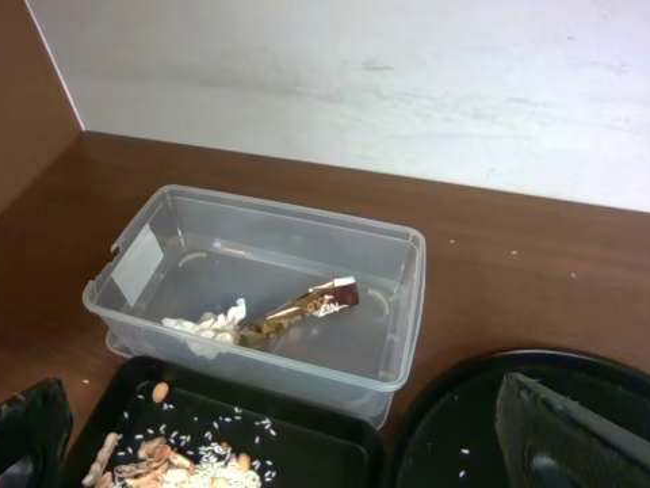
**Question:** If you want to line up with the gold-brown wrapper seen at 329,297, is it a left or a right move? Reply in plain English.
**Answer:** To bring the tool in line with the gold-brown wrapper seen at 329,297, nudge it right.

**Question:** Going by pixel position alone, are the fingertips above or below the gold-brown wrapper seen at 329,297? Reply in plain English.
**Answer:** In the camera image, the fingertips are below the gold-brown wrapper seen at 329,297.

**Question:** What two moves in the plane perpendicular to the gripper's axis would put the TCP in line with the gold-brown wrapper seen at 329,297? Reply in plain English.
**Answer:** In the tool frame, pointing the fingers straight at the gold-brown wrapper seen at 329,297 calls for a shift of 4.9cm to the right and 20.1cm down.

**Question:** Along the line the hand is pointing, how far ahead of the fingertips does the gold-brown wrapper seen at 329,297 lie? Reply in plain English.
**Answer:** The remaining forward travel before the fingers are even with the gold-brown wrapper seen at 329,297 is 35.2cm.

